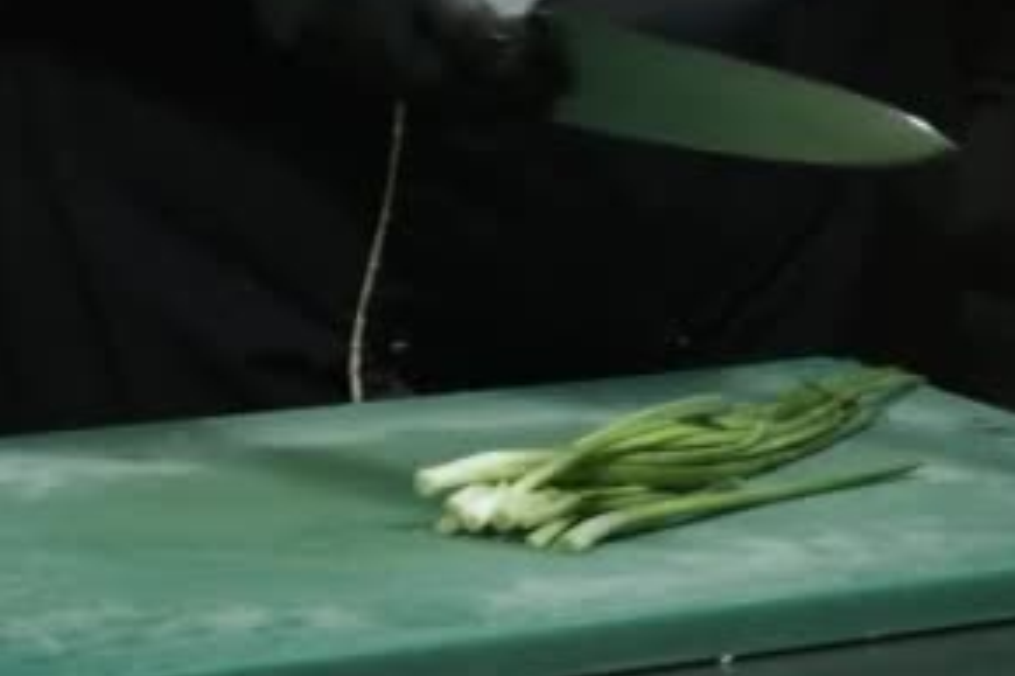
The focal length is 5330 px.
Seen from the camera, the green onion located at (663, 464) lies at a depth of 6.3 feet.
